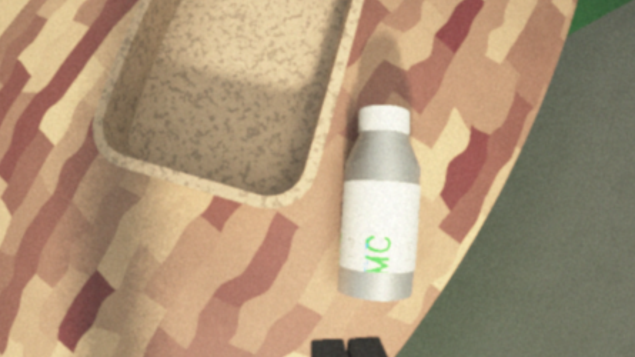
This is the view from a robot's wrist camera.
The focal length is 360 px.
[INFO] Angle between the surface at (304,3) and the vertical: 90 degrees
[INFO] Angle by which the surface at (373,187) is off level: 31 degrees
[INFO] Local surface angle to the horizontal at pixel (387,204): 10 degrees
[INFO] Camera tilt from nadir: 9 degrees
